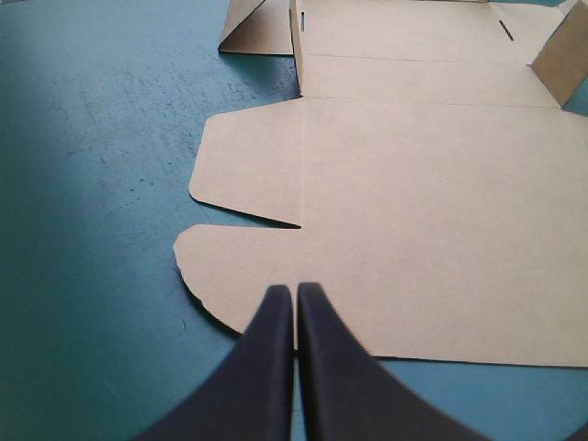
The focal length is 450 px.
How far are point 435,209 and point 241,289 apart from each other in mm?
178

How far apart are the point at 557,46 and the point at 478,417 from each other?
42.8 cm

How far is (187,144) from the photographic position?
0.438 meters

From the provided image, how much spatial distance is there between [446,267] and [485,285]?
2.9cm

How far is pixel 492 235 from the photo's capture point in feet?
1.210

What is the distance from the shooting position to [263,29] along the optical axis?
1.997 feet

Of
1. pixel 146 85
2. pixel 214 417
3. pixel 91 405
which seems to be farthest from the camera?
pixel 146 85

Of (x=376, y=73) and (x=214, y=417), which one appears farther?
(x=376, y=73)

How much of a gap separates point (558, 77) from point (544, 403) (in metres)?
0.376

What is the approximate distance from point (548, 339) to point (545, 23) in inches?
20.12

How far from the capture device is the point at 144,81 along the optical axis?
1.688ft

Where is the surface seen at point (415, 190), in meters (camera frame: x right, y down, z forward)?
(0.110, -0.006, 0.402)

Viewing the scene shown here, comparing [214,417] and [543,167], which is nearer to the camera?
[214,417]

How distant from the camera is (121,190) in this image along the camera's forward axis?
15.46 inches

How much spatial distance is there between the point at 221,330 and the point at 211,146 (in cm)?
19.4

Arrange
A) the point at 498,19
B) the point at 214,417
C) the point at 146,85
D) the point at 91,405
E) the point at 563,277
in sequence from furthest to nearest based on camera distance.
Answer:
the point at 498,19, the point at 146,85, the point at 563,277, the point at 91,405, the point at 214,417

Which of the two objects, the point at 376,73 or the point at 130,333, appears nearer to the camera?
the point at 130,333

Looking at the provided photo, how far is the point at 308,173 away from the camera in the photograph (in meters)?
0.414

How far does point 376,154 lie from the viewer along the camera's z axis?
0.436 m

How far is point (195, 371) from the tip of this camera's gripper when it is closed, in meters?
0.192

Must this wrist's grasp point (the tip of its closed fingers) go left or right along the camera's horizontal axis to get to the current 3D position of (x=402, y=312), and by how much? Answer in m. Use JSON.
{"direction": "right", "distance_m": 0.076}

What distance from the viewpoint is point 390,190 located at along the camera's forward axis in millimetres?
401

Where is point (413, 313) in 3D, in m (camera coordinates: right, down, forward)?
(0.085, 0.081, 0.317)

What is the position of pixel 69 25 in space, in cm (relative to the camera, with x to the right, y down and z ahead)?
(-29.0, -22.6, 60.1)

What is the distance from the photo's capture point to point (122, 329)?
303 millimetres

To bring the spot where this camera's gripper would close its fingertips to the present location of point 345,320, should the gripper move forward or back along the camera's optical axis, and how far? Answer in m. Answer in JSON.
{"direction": "forward", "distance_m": 0.192}

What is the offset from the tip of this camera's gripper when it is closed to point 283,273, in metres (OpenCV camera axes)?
(-0.007, 0.025, 0.217)
